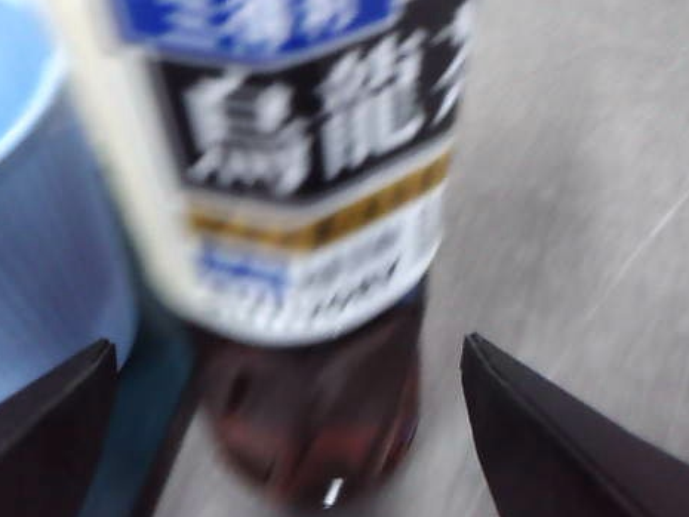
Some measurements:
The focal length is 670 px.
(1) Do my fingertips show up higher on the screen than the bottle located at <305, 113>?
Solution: No.
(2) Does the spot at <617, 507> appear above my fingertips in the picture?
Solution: No.
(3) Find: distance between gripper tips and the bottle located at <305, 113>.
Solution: My estimate: 2.5in.
